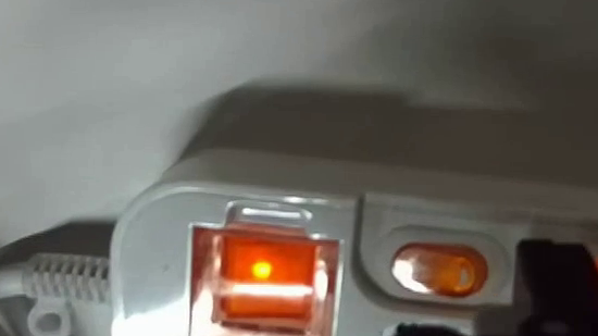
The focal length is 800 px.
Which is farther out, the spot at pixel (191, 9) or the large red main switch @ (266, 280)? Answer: the spot at pixel (191, 9)
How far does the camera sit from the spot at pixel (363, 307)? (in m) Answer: 0.183 m
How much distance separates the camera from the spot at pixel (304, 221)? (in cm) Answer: 18.0 cm
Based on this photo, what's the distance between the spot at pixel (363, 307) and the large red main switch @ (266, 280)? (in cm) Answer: 2.3 cm
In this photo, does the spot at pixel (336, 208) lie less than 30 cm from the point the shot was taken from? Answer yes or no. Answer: yes
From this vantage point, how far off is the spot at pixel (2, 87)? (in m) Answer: 0.224 m
